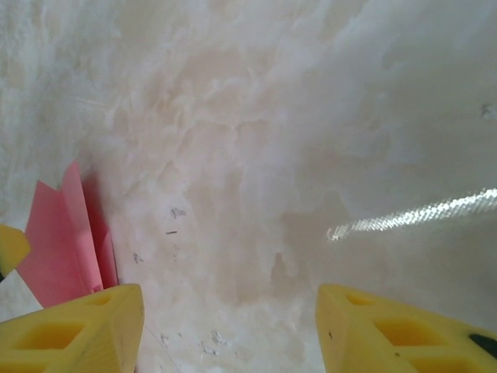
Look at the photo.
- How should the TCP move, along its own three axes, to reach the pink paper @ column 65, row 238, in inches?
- Left by 5.0 inches, then down by 3.3 inches, then forward by 5.5 inches
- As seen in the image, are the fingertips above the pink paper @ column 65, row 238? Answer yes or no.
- No
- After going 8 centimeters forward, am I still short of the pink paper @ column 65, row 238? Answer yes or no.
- Yes
